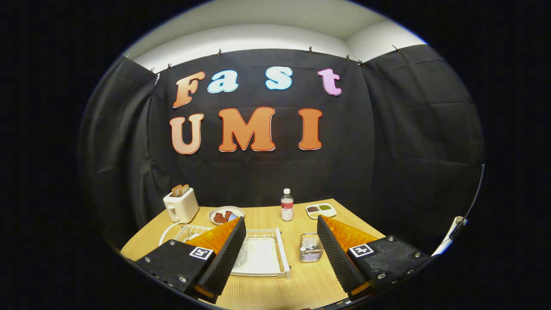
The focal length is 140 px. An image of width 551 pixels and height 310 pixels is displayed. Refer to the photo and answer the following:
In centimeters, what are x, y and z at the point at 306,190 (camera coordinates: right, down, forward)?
(17.8, 22.3, 90.4)

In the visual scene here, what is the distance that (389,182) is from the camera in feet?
2.460

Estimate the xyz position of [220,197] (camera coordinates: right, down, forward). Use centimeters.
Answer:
(-39.0, 27.9, 85.2)

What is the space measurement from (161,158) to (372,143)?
1.561 m

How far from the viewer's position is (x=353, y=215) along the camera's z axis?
2.057 feet

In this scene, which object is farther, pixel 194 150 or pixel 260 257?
pixel 194 150

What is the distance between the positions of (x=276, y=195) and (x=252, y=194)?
5.90 inches

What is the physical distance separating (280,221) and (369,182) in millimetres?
760

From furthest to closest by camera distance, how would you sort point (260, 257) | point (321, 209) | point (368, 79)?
point (368, 79)
point (321, 209)
point (260, 257)

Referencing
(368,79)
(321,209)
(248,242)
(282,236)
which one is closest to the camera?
(248,242)

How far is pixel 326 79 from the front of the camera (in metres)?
0.843

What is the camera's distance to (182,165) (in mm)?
807

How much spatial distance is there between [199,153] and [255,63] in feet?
2.731

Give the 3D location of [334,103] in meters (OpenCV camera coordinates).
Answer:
(0.392, -0.465, 0.869)

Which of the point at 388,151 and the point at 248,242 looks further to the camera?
the point at 388,151

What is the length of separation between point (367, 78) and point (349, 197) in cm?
112.2

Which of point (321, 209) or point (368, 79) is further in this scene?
point (368, 79)

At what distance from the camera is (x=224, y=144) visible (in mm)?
822

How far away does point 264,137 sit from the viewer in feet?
2.759

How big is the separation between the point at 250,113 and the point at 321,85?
56.0 cm

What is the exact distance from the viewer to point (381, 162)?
2.687 feet

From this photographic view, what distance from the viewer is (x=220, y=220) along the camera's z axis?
0.590 meters

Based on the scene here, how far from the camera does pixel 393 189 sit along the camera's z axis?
2.335 ft
